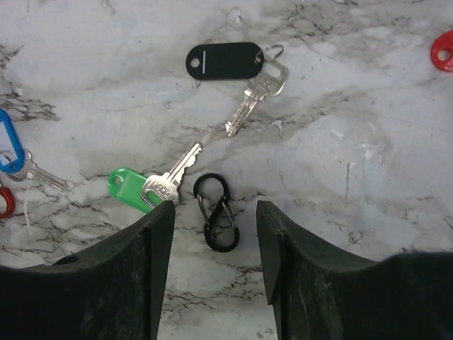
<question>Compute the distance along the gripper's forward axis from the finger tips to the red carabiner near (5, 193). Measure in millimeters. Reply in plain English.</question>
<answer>The forward offset of the red carabiner near (5, 193) from the gripper's fingertips along the gripper's axis is 37 millimeters.</answer>
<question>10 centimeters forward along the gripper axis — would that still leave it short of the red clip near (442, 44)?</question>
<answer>no</answer>
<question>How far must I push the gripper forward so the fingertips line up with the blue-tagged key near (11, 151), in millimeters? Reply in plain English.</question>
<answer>The fingertips would draw level with the blue-tagged key near (11, 151) after a forward move of 59 millimeters.</answer>
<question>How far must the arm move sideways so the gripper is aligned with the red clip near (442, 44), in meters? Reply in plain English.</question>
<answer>Lining my fingers up with the red clip near (442, 44) takes a sideways move of 0.126 meters to the right.</answer>
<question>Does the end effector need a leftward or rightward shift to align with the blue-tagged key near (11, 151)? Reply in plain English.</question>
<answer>Aligning the TCP with the blue-tagged key near (11, 151) requires a shift to the left.</answer>
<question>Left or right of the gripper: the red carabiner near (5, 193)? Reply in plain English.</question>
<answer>For alignment with the red carabiner near (5, 193), the direction of travel is left.</answer>
